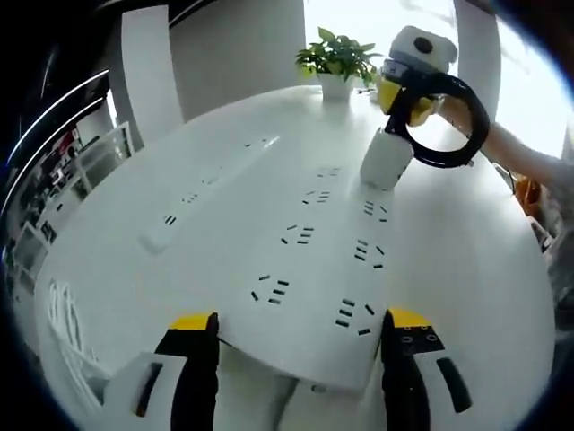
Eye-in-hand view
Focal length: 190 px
How far is it from the wide white power strip near (306, 238) over to the white charger near (387, 158)? In centimeters, please.
about 10.5 centimetres
Quick one: depth of the wide white power strip near (306, 238)? In centimeters, please.
about 12.7 centimetres
What's the depth of the white charger near (387, 158) in this frame? In centimeters, please.
about 14.9 centimetres
